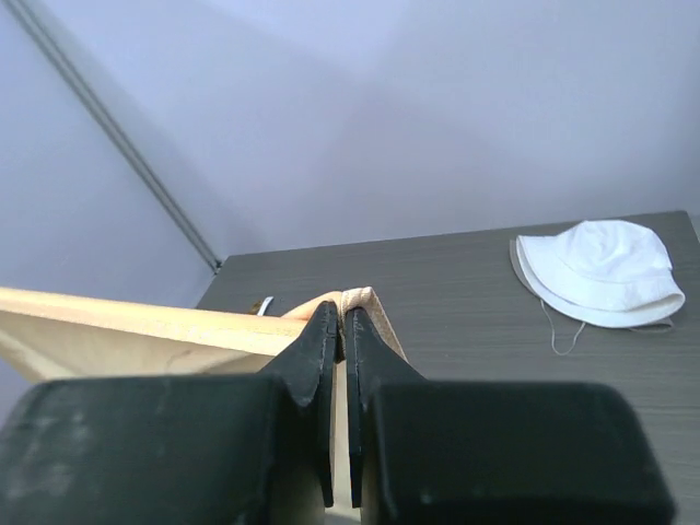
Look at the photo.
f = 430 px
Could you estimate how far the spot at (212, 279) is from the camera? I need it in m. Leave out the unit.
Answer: 1.269
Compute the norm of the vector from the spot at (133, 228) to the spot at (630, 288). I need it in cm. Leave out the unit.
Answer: 105.1
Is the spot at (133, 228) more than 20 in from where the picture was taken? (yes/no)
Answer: yes
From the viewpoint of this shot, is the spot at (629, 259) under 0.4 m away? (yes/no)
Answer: no
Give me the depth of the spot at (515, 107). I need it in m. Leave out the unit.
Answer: 0.743
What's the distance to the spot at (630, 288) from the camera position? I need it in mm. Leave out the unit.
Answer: 686
